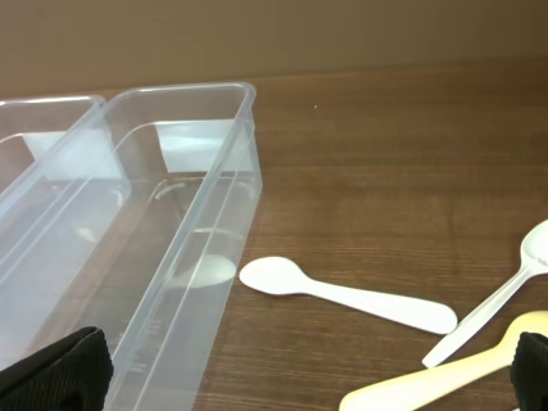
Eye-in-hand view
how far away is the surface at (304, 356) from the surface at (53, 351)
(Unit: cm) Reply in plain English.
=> I'd say 20 cm.
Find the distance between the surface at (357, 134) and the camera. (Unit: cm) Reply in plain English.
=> Close to 45 cm.
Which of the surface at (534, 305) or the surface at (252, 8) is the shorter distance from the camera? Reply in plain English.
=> The surface at (534, 305) is in front.
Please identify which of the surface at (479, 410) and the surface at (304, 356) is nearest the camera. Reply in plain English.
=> The surface at (479, 410) sits closer.
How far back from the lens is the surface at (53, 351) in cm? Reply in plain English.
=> It's about 8 cm away.
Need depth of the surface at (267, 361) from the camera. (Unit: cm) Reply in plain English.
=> 26 cm or so.
